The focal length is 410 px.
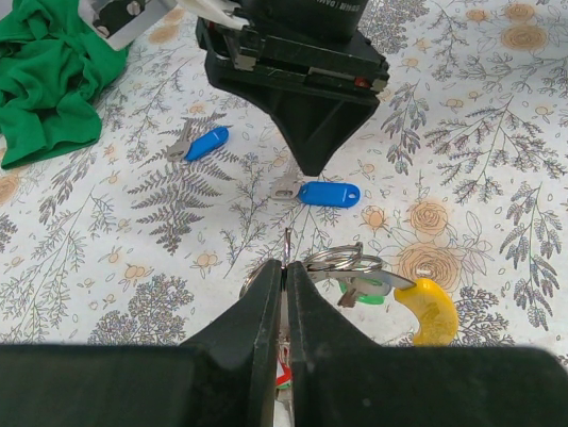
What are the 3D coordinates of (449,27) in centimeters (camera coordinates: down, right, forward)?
(-18.7, 16.6, 40.9)

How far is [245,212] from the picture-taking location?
336 mm

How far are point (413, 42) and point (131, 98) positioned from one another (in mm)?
303

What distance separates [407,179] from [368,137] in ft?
0.181

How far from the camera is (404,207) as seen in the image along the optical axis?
30.6cm

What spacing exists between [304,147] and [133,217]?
6.84 inches

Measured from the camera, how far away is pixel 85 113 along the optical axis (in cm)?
43.8

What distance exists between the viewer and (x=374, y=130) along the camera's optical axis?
1.161ft

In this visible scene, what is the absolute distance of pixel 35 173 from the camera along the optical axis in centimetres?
42.0

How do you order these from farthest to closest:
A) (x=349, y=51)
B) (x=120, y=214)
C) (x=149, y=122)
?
(x=149, y=122) → (x=120, y=214) → (x=349, y=51)

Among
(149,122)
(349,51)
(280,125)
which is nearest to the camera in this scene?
(349,51)

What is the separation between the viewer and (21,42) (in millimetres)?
475

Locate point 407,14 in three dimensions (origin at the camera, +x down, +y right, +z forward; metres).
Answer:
(-0.212, 0.132, 0.436)

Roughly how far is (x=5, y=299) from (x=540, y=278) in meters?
0.399

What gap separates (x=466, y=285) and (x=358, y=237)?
0.079m

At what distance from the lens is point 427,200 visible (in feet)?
1.000

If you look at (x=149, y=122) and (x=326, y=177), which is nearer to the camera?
(x=326, y=177)

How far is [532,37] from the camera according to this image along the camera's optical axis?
1.232ft

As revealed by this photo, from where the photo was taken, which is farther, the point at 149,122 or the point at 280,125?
the point at 149,122

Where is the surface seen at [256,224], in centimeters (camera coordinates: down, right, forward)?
(0.8, -2.1, 32.6)

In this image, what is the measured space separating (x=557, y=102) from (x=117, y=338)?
1.272 feet

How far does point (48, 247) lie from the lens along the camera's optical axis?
1.182 ft
